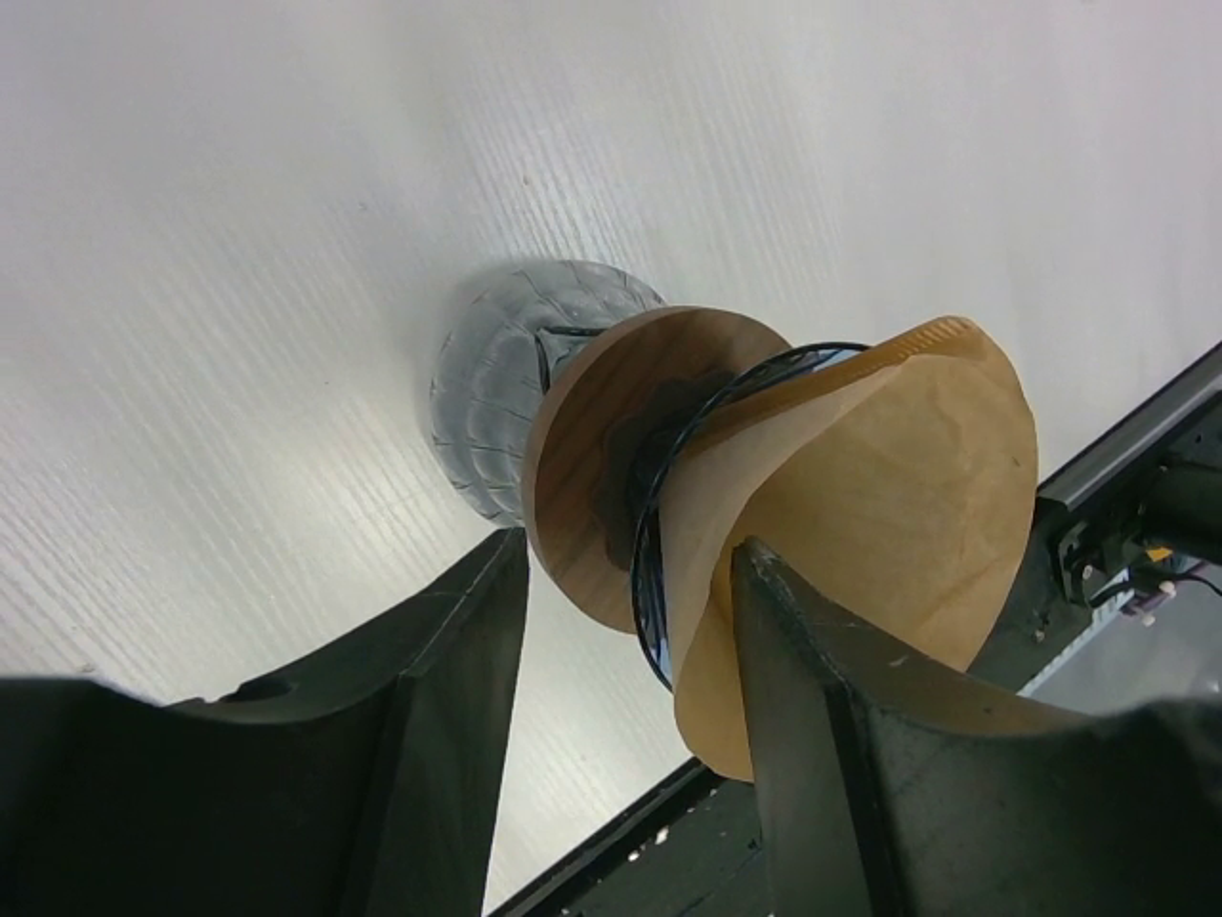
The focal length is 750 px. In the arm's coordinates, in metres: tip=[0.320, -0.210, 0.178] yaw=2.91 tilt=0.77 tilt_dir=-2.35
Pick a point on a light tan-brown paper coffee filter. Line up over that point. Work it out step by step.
Light tan-brown paper coffee filter: at (884, 478)
Going straight down, the gripper lands at: (532, 487)
Gap right in the picture: about 0.074 m
Gap up in the picture: about 0.006 m
Picture right, in the arm's axes = (cos(yaw), sin(yaw)) = (cos(2.91), sin(2.91)) = (-0.973, 0.230)
Picture up, in the arm's axes = (-sin(yaw), cos(yaw)) = (-0.230, -0.973)
Move = gap right * picture right + gap up * picture up = 0.074 * (-0.973, 0.230) + 0.006 * (-0.230, -0.973) = (-0.073, 0.011) m
Goal = tip + move = (0.320, -0.210) + (-0.073, 0.011) = (0.247, -0.199) m
Distance to move = sqrt((-0.073)^2 + 0.011^2) = 0.074 m
Lined up to begin with (within 0.02 m)? 0.074 >= 0.02, so no
